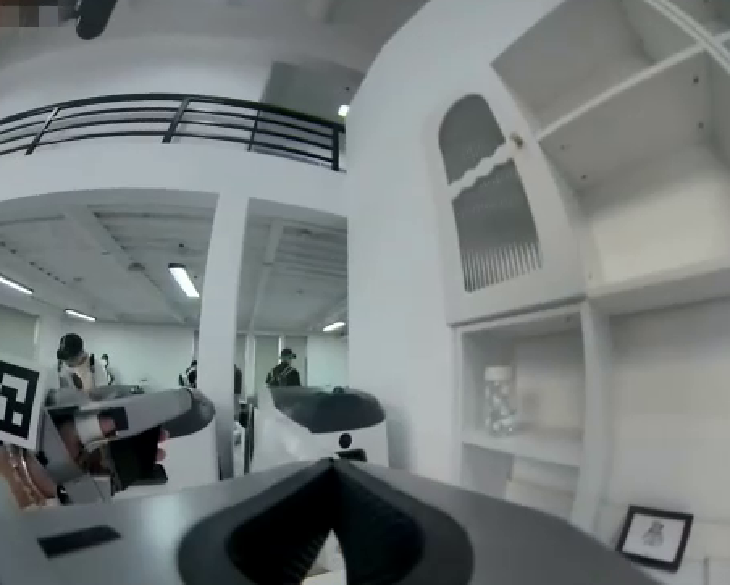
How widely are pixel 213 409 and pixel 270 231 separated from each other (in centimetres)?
179.0

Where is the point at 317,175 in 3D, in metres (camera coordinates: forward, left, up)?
(1.968, 0.377, 0.989)

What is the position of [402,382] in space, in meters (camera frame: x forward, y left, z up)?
(1.052, -0.179, -0.402)

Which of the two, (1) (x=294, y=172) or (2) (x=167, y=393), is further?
(1) (x=294, y=172)

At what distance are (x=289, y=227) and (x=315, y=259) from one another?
0.799m

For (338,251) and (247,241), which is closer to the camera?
(247,241)

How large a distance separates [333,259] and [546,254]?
289.4cm

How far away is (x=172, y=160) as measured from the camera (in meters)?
1.401

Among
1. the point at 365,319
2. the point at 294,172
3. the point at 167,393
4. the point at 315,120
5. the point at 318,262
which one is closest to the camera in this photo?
the point at 167,393

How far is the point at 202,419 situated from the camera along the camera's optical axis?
2.025 ft

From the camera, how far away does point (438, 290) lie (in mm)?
951

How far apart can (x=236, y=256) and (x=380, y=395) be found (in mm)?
1243

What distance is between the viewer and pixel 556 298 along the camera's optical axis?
35.2 cm

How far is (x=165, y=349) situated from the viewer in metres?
4.833

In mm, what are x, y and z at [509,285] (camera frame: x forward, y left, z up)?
(439, -274, 21)

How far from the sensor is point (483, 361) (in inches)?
21.43

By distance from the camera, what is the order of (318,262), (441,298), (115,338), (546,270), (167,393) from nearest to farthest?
1. (167,393)
2. (546,270)
3. (441,298)
4. (318,262)
5. (115,338)

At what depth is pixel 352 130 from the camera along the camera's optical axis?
2.138 m

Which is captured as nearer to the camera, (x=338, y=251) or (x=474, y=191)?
(x=474, y=191)

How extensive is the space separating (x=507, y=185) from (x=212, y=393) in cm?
158.3

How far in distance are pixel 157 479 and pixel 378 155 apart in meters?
1.979

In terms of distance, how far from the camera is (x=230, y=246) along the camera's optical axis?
146.6 centimetres

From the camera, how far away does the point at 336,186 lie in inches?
80.07
